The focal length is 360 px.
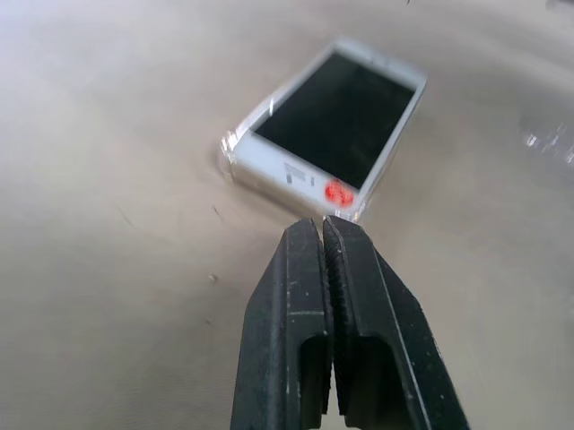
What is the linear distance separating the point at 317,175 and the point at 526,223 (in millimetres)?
102

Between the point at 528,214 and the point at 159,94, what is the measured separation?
0.170 metres

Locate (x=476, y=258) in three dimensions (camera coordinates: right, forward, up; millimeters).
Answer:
(73, 135, -16)

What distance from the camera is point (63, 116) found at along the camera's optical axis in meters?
0.119

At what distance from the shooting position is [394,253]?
0.128 metres

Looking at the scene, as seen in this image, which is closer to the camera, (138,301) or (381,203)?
(138,301)

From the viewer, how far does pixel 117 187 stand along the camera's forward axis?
0.108 m

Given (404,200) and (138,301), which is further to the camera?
(404,200)

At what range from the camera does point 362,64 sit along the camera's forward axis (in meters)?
0.185

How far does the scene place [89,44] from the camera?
14.7 cm

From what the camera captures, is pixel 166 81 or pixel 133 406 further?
pixel 166 81

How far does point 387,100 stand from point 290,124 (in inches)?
2.25

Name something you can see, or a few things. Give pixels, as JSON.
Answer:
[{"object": "clear plastic phone case", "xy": [235, 143]}]

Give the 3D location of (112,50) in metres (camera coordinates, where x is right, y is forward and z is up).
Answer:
(-0.074, 0.148, 0.070)

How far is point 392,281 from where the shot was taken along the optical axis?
0.067m

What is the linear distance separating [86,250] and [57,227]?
1.1cm

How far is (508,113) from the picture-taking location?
0.730ft

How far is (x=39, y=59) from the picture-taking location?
13.3 centimetres
